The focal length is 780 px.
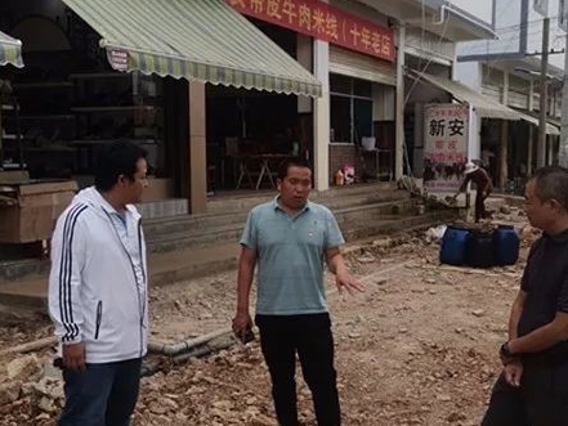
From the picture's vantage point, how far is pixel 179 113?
1094cm

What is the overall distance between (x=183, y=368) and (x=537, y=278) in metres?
3.42

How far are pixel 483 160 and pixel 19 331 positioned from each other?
66.0ft

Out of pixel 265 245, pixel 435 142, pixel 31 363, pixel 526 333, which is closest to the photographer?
pixel 526 333

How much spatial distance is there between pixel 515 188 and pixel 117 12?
2207 centimetres

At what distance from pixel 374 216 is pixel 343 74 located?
279 centimetres

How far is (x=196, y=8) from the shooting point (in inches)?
373

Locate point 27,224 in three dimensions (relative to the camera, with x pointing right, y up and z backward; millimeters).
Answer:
(-2398, -116, -7482)

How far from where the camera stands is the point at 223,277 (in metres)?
9.07

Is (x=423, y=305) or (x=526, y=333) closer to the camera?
(x=526, y=333)

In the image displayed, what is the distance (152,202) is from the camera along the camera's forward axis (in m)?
10.3

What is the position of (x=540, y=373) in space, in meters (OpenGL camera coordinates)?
(0.99, -0.62, -2.97)

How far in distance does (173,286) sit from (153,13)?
2850mm

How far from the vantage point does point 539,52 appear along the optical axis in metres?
25.2

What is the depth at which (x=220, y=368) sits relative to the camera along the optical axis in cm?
585

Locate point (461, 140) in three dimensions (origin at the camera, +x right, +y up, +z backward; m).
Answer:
(3.65, 1.47, -16.04)

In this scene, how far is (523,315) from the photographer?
3070mm

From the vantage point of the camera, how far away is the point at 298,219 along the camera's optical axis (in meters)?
4.10

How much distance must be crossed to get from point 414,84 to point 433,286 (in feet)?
31.1

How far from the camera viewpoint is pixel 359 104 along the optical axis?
17.3 meters

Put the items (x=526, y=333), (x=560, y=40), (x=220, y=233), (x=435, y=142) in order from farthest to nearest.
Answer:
(x=560, y=40) → (x=435, y=142) → (x=220, y=233) → (x=526, y=333)

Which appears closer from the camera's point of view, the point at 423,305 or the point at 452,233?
the point at 423,305

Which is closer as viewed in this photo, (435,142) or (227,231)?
(227,231)
